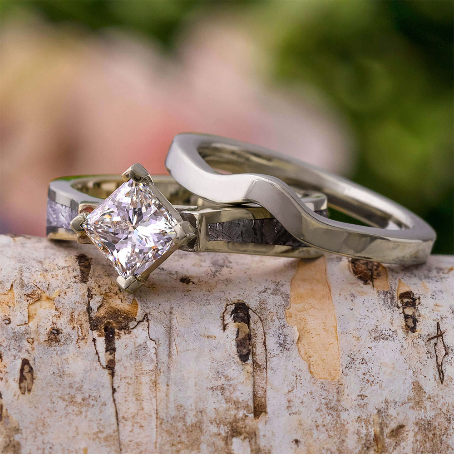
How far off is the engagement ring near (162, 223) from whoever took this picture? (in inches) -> 2.0 inches or so.
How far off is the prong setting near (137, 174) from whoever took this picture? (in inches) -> 2.0 inches or so.
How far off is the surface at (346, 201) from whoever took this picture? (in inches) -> 2.8 inches or so.
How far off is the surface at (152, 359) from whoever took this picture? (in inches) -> 1.9 inches or so.
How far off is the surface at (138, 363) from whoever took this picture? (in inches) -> 1.8 inches or so.
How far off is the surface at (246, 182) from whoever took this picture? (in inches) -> 2.0 inches or so.
